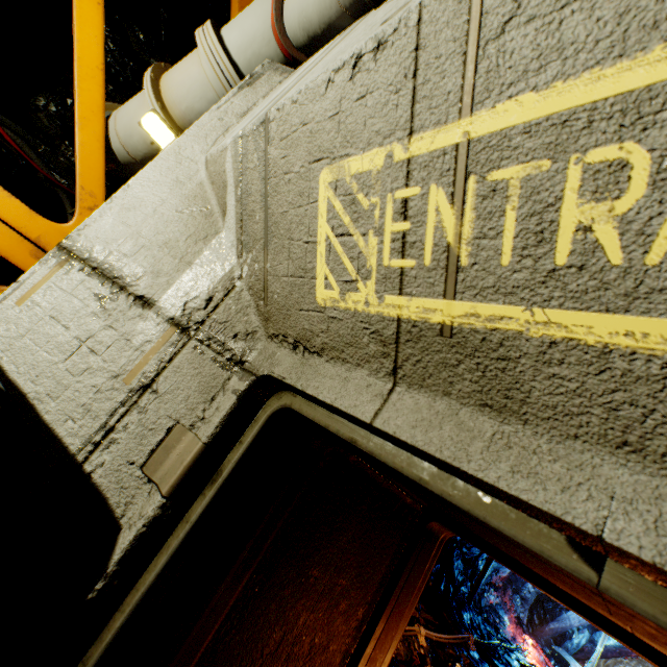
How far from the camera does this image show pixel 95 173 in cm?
271

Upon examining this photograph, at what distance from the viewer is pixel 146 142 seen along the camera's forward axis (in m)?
2.62

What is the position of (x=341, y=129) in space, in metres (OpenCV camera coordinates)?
(0.02, -0.54, 0.88)

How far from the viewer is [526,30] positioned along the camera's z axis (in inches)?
21.0

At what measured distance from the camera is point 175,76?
2.33 metres

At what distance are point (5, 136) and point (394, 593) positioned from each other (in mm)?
4350

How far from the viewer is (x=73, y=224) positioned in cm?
267

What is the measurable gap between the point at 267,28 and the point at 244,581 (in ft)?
9.89

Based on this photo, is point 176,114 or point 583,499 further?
point 176,114

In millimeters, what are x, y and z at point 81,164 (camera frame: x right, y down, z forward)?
(-2000, -1346, 2650)

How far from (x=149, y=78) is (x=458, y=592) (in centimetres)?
1505

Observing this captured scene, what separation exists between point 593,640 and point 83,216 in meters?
28.2

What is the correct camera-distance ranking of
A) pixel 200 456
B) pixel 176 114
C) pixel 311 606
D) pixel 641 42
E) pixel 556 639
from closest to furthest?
1. pixel 641 42
2. pixel 200 456
3. pixel 311 606
4. pixel 176 114
5. pixel 556 639

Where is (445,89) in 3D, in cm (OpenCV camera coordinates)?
(22, -47, 65)

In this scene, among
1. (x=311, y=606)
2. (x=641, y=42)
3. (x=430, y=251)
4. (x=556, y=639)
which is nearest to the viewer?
(x=641, y=42)

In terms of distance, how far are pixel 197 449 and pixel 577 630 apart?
26.6 m

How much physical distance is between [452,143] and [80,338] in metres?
1.47

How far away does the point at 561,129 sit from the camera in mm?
508

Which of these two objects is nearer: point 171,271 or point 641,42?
point 641,42

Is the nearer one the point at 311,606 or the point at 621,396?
the point at 621,396

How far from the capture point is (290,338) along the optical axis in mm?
1149

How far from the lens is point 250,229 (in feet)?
4.32

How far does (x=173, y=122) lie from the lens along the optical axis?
2.44 meters
